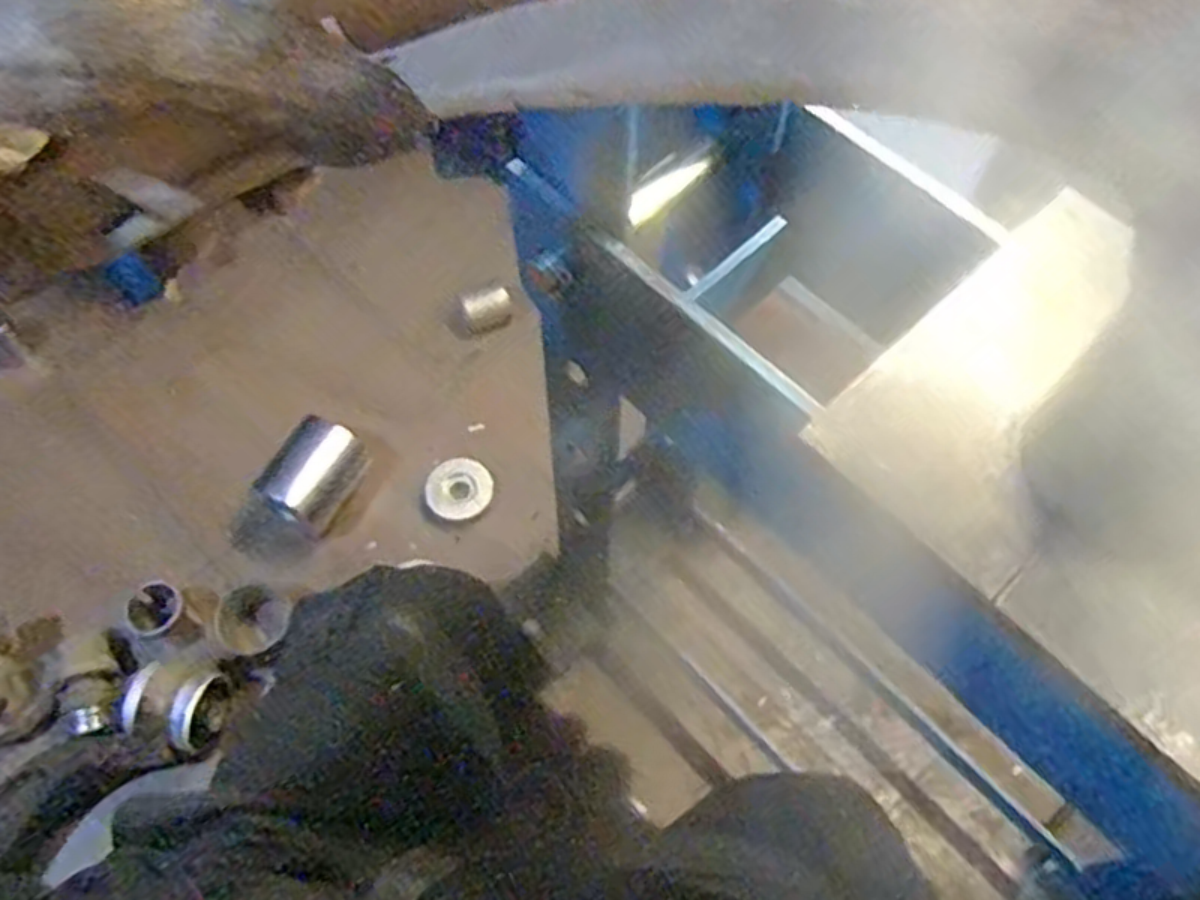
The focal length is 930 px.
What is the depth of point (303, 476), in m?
0.964
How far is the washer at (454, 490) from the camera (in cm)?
103.2
